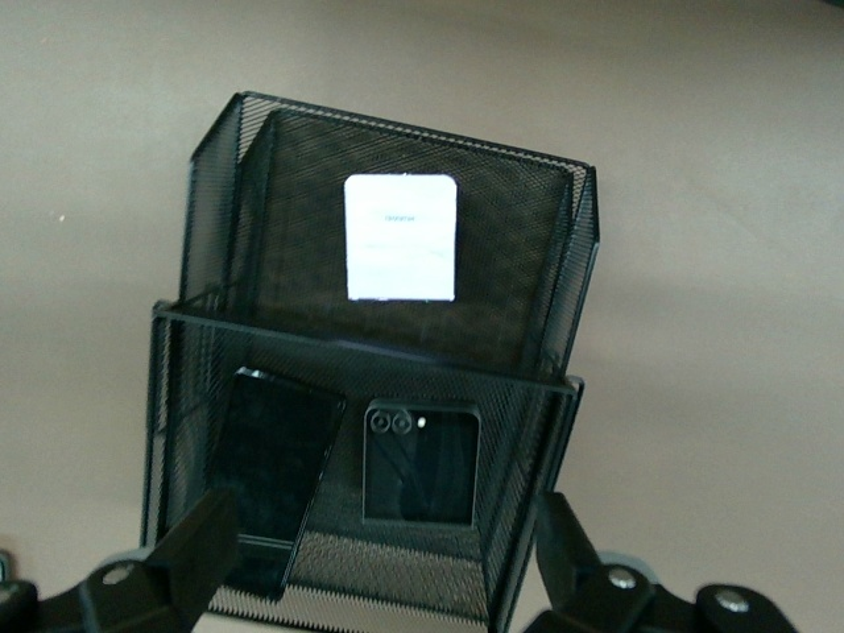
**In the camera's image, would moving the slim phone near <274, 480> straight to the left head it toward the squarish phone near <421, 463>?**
no

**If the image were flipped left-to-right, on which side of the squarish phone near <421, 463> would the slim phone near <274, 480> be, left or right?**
right

